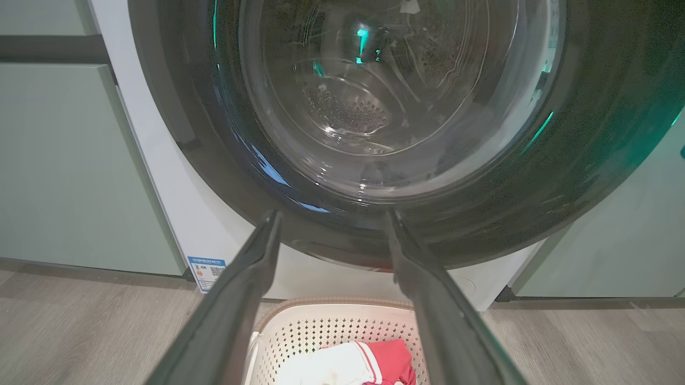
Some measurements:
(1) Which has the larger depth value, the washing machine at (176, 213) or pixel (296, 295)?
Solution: I'd go with pixel (296, 295).
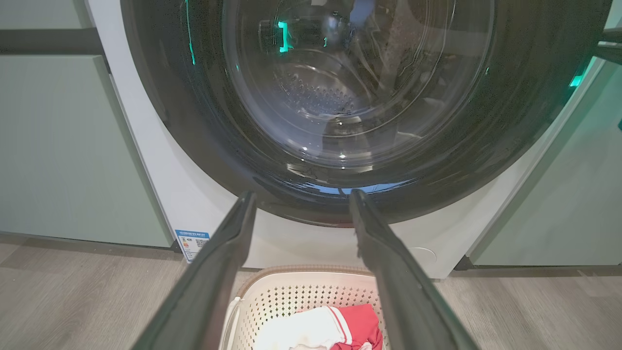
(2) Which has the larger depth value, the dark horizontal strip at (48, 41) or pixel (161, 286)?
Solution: I'd go with pixel (161, 286).
